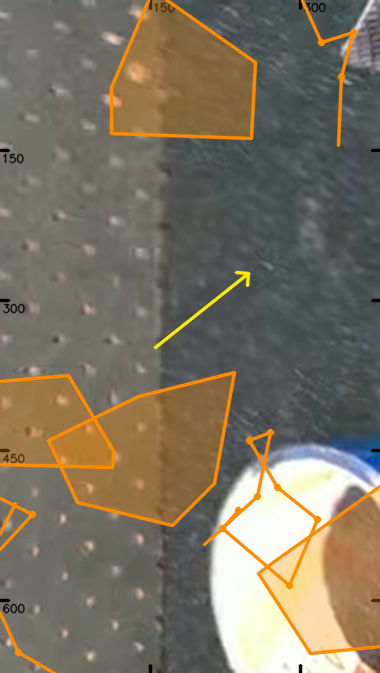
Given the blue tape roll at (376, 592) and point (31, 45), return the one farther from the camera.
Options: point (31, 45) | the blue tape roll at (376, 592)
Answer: point (31, 45)
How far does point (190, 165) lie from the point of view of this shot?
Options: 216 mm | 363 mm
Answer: 363 mm
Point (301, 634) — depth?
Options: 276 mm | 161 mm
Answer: 276 mm
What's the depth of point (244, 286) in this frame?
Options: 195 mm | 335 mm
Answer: 335 mm
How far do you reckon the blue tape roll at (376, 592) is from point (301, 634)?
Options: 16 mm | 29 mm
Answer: 29 mm
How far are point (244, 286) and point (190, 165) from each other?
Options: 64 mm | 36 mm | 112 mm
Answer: 64 mm
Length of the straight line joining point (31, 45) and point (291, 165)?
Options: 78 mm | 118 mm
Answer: 118 mm
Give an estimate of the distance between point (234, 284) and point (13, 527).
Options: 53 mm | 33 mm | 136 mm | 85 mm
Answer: 136 mm
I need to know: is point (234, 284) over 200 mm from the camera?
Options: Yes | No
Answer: Yes
